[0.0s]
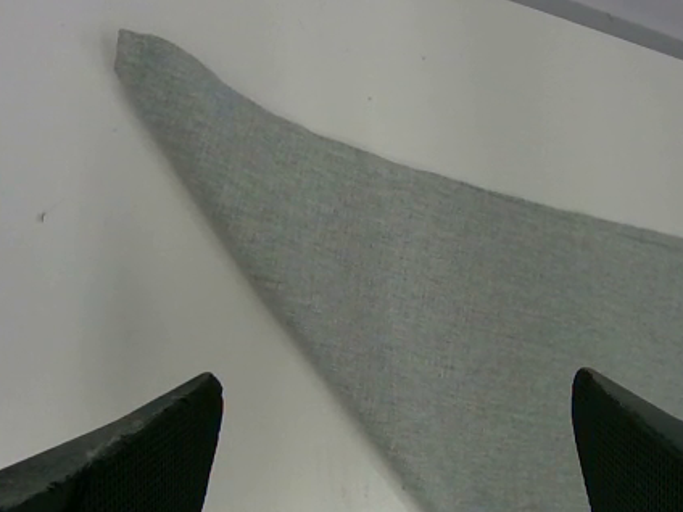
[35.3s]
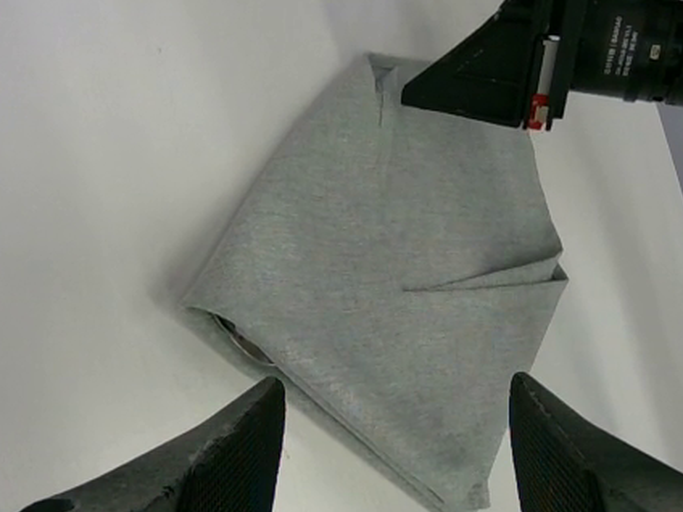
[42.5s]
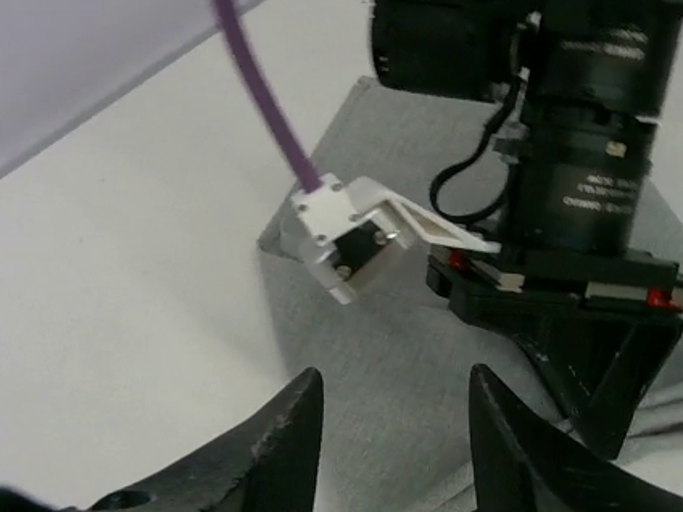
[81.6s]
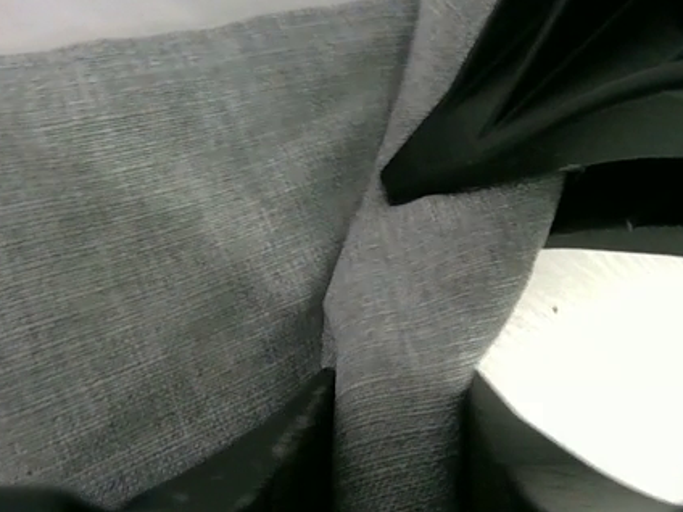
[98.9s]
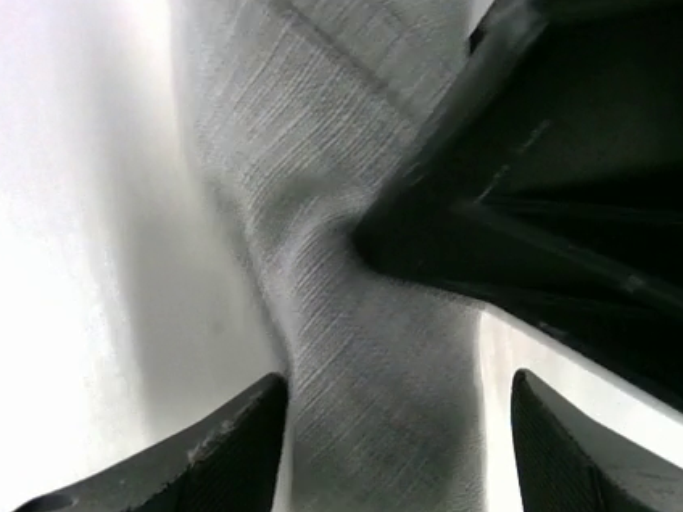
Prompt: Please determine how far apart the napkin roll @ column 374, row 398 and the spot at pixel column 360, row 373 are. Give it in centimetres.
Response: 0.7

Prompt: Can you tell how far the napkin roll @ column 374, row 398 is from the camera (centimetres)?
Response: 13.1

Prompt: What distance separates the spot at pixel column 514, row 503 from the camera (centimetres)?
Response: 16.8

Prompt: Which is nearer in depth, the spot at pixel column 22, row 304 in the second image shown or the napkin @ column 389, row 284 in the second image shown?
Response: spot at pixel column 22, row 304 in the second image shown

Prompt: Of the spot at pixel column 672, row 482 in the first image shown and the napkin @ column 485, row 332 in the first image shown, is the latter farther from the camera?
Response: Yes

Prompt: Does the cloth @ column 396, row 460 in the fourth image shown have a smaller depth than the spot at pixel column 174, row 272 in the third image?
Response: Yes

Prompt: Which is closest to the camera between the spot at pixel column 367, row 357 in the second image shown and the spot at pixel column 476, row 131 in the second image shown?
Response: spot at pixel column 367, row 357 in the second image shown

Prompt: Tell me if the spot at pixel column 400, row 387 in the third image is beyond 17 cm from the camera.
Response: Yes

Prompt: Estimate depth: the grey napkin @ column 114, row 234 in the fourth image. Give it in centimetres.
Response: 13.8

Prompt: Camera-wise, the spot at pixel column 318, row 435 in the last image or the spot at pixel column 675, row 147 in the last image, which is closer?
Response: spot at pixel column 675, row 147 in the last image

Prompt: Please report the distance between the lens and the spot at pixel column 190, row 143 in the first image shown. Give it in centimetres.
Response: 34.1

